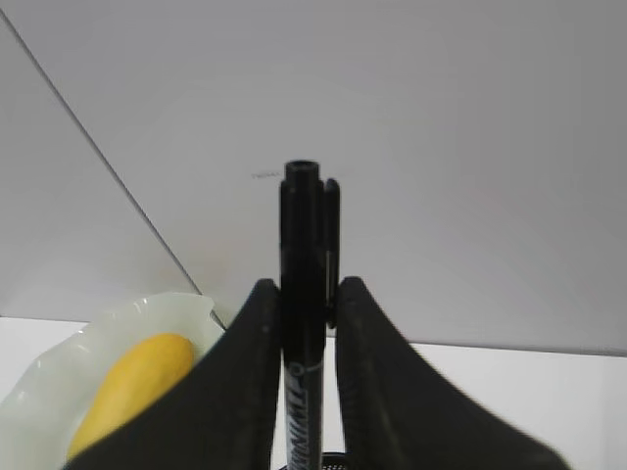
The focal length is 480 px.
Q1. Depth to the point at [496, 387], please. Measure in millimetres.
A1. 309 mm.

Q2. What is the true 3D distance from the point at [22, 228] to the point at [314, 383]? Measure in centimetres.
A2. 44.7 cm.

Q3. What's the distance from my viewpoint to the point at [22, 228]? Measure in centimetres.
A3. 46.6 cm.

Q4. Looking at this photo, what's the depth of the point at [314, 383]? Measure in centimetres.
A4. 12.1 cm.

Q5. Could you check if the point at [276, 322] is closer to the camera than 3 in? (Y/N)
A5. N.

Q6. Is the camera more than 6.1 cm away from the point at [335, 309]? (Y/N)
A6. Y.

